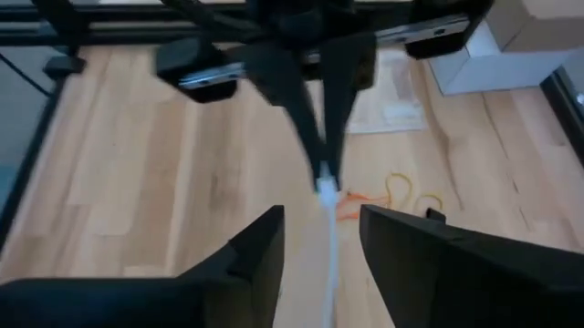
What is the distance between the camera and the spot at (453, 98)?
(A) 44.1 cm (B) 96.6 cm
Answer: A
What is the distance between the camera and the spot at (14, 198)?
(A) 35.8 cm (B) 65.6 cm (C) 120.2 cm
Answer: A
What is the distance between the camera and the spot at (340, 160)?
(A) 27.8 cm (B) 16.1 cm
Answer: B
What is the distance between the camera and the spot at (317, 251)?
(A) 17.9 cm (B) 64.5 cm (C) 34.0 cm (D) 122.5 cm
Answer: C
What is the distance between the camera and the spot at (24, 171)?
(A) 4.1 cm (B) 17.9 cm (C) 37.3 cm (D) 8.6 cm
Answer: C
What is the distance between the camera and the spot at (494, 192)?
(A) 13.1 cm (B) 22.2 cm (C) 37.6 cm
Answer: C
